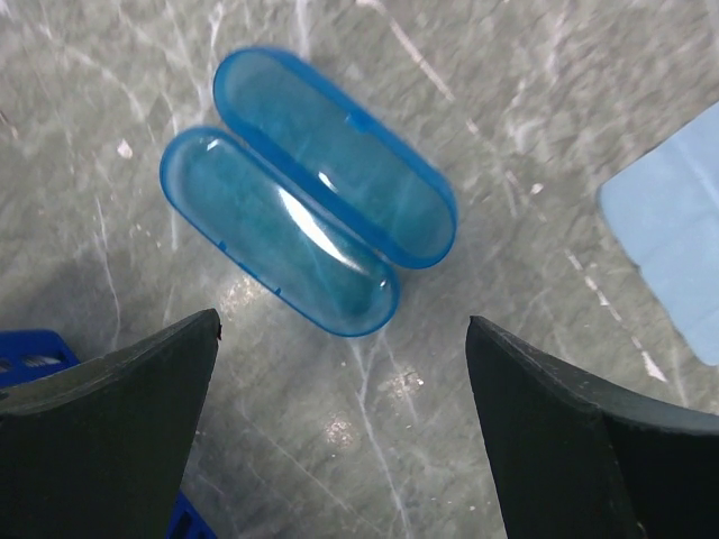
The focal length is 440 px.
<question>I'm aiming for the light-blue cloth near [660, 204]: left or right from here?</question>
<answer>Right</answer>
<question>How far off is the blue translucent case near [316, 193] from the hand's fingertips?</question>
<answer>14.3 cm</answer>
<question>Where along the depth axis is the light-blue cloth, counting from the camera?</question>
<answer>27.9 cm</answer>
